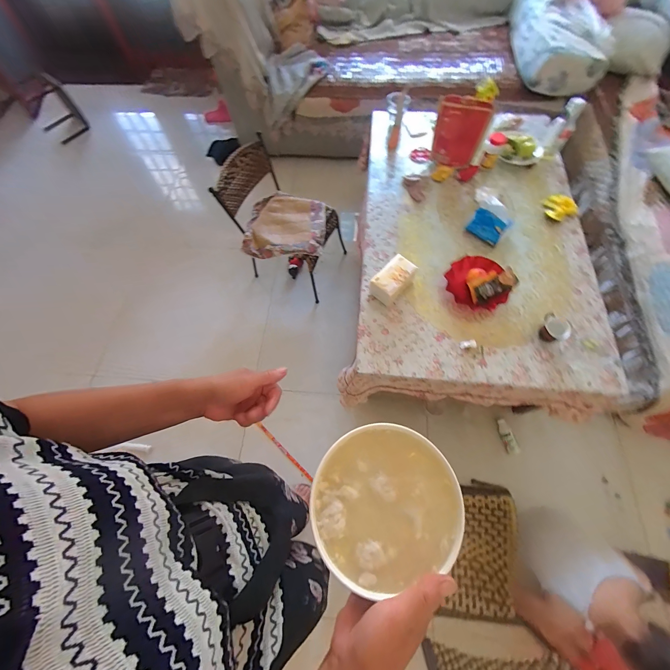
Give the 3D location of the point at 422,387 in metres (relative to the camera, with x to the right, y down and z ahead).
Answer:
(0.292, 0.175, 1.025)

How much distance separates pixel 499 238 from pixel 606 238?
27.67 inches

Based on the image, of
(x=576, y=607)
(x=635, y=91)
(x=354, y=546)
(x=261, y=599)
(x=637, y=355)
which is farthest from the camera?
(x=635, y=91)

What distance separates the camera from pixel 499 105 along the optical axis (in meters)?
1.664

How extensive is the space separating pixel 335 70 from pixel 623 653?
2.565 meters

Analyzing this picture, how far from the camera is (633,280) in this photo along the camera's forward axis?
123.7cm

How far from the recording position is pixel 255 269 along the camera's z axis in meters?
1.693

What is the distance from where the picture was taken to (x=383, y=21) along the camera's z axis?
1.821 meters

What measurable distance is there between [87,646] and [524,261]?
131.5 cm

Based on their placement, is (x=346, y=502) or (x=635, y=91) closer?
(x=346, y=502)

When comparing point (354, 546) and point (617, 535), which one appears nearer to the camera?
point (354, 546)

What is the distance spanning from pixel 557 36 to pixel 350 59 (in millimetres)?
1034

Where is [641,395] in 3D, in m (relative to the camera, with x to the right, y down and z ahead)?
(1.139, 0.226, 1.143)

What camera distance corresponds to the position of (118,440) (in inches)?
15.86

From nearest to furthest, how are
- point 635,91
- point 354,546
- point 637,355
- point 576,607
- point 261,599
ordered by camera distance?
point 354,546 → point 261,599 → point 576,607 → point 637,355 → point 635,91

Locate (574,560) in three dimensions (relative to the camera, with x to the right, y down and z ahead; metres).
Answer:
(0.713, 0.669, 0.914)

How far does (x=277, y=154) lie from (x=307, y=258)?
0.988m

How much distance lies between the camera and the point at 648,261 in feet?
3.965

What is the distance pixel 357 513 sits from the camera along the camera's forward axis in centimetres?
31.6

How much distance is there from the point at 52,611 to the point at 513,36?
2676 millimetres

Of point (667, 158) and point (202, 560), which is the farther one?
point (667, 158)

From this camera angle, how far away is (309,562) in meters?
0.863

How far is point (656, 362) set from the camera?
1124 millimetres
